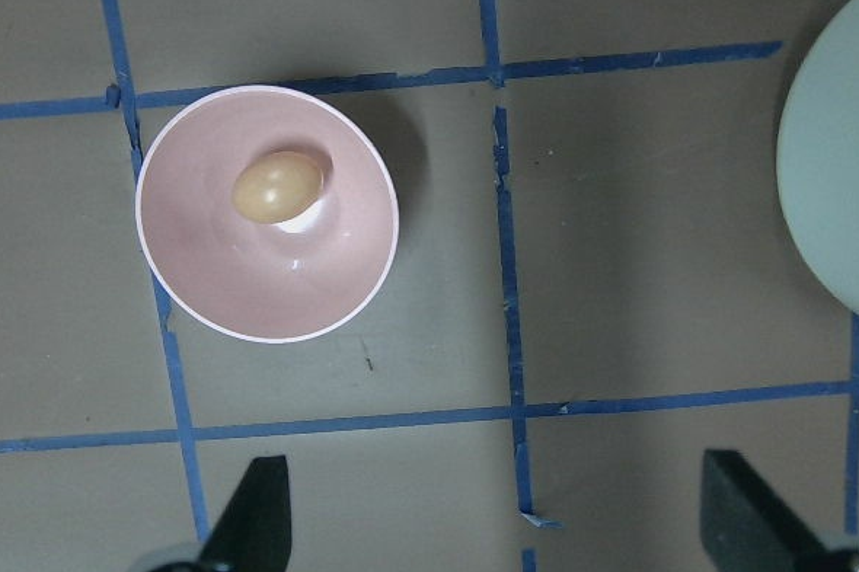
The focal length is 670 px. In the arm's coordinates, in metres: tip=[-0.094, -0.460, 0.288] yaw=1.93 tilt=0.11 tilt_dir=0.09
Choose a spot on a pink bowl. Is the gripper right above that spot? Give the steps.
Pink bowl: pixel (286, 281)
Going straight down, the gripper lands at: (469, 224)
Error right in the picture ≈ -0.117 m
Error up in the picture ≈ -0.032 m
Picture right, in the arm's axes = (cos(yaw), sin(yaw)) = (cos(1.93), sin(1.93)) = (-0.352, 0.936)
Picture up, in the arm's axes = (-sin(yaw), cos(yaw)) = (-0.936, -0.352)
Move = error right × picture right + error up × picture up = -0.117 × (-0.352, 0.936) + (-0.032) × (-0.936, -0.352) = (0.071, -0.098) m
Target = tip + move = (-0.094, -0.460) + (0.071, -0.098) = (-0.023, -0.558) m
Distance to move = √(0.071² + (-0.098)²) = 0.121 m
Lined up (within 0.02 m)? 0.121 ≥ 0.02, so no
